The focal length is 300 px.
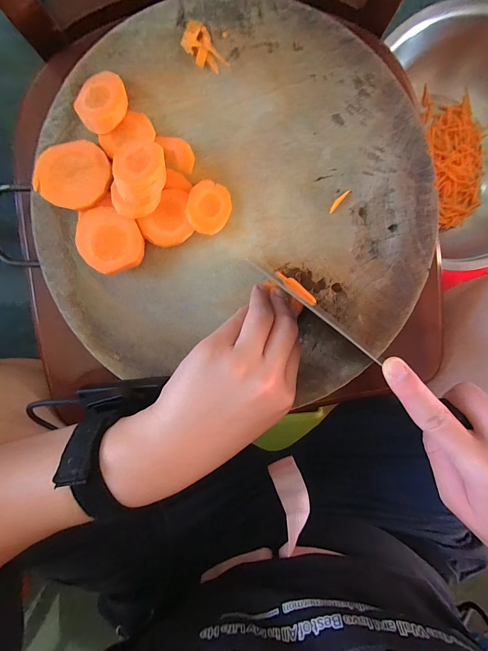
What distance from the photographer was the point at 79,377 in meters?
0.344

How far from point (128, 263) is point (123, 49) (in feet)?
0.547

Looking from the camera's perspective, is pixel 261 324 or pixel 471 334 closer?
pixel 261 324

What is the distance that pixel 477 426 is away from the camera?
198 millimetres

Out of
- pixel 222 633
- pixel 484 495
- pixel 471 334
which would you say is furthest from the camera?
pixel 471 334

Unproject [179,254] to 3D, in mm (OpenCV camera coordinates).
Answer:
(-57, -62, 272)

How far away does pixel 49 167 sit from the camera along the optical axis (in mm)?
245

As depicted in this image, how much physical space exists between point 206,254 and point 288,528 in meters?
0.266

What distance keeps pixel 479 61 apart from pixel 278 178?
39.9 centimetres

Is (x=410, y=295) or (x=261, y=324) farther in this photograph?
(x=410, y=295)

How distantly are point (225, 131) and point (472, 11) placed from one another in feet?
1.349

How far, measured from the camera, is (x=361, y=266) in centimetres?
27.1

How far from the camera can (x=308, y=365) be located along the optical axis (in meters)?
0.283

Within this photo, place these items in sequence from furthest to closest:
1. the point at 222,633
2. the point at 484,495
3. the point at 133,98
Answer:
the point at 133,98
the point at 222,633
the point at 484,495

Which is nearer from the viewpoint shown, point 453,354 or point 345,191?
point 345,191

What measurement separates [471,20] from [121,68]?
447mm

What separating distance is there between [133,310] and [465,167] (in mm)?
594

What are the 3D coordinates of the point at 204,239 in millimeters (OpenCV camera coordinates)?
(-34, -76, 271)

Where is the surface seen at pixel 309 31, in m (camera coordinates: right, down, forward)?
(0.053, -0.235, 0.248)

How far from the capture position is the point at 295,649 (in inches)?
7.99

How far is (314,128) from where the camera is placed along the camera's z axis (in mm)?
257

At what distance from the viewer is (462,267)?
45.2 centimetres

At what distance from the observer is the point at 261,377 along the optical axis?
0.623 ft
